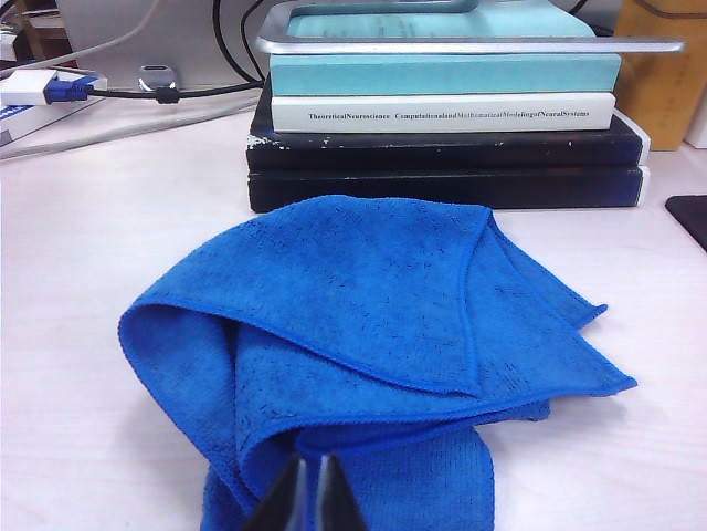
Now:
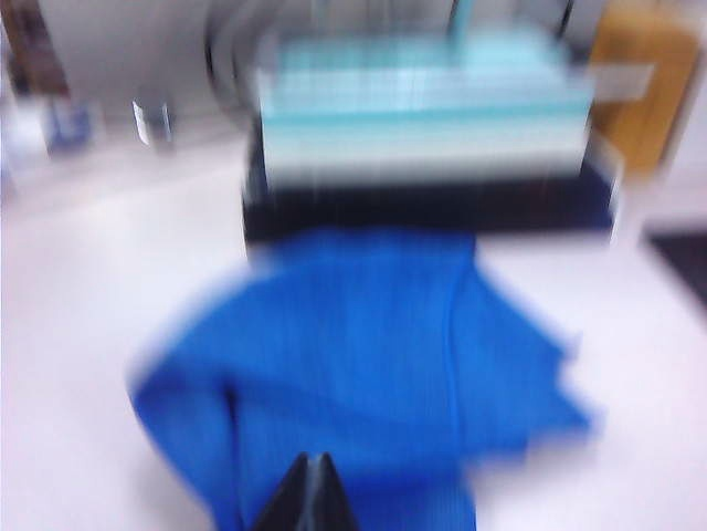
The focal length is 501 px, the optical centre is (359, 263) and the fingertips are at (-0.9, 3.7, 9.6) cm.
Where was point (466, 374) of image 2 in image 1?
[484, 332]
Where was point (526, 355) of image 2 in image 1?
[549, 317]
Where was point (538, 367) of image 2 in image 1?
[562, 330]
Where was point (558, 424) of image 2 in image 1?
[586, 385]
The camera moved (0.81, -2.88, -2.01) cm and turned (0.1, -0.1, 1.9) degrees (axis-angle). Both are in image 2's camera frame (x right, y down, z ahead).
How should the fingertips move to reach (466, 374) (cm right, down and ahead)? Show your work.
Same point in image 1: (484, 332)
Lens distortion: small
Without the rotation = (484, 332) rotated by (-0.1, 0.1, -1.9) degrees = (487, 329)
Parallax in y = 329 - 374 = -45 px
Pixels from centre = 329 - 263 = 66 px
Depth = (focal length × move down - pixels from centre × move ahead) / parallax = (501 × (-2.88) - 66 × (-2.01)) / (-45) = (-1442.88 - (-132.66)) / (-45) = -1310.22 / (-45) = 29.1 cm
Right of the camera = (x - centre x) × depth / focal length = (466 - 359) × 29.1 / 501 = 6.2 cm
Down from the camera = (y - centre y) × depth / focal length = (374 - 263) × 29.1 / 501 = 6.4 cm
Offset = (right, down, depth) - fingertips = (6.2, 6.4, 29.1) - (-0.9, 3.7, 9.6) = (7.1, 2.7, 19.5) cm
Would closing now pinch that exact spot? no
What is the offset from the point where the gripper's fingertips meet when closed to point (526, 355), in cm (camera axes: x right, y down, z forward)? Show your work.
Same point in image 1: (549, 317)
Lens distortion: small
Without the rotation = (549, 317) rotated by (-0.1, 0.1, -1.9) degrees = (552, 312)
Parallax in y = 312 - 355 = -43 px
Pixels from centre = 312 - 263 = 49 px
Depth = (focal length × move down - pixels from centre × move ahead) / parallax = (501 × (-2.88) - 49 × (-2.01)) / (-43) = (-1442.88 - (-98.49)) / (-43) = -1344.39 / (-43) = 31.3 cm
Right of the camera = (x - centre x) × depth / focal length = (526 - 359) × 31.3 / 501 = 10.4 cm
Down from the camera = (y - centre y) × depth / focal length = (355 - 263) × 31.3 / 501 = 5.7 cm
Offset = (right, down, depth) - fingertips = (10.4, 5.7, 31.3) - (-0.9, 3.7, 9.6) = (11.3, 2.0, 21.7) cm
Would closing now pinch that exact spot? no
